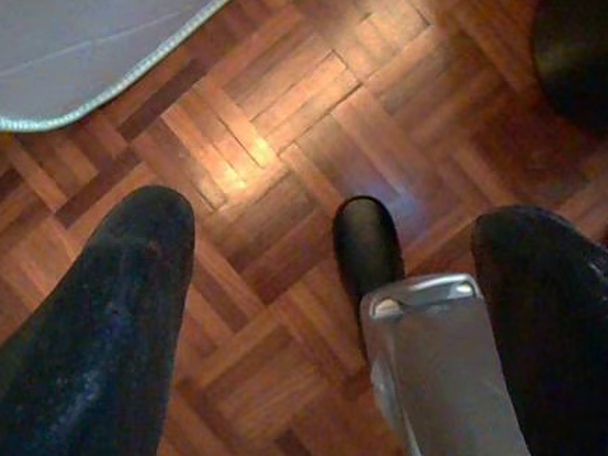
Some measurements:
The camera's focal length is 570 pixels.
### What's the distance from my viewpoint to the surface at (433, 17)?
The depth of the surface at (433, 17) is 62.6 cm.

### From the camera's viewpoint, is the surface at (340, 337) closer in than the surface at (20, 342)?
No

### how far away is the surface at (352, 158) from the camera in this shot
The surface at (352, 158) has a depth from the camera of 64.8 cm.

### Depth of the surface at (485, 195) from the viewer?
Along the camera's viewing axis, the surface at (485, 195) is 64.8 cm out.

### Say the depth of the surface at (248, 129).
The camera sees the surface at (248, 129) at a depth of 64.7 cm.

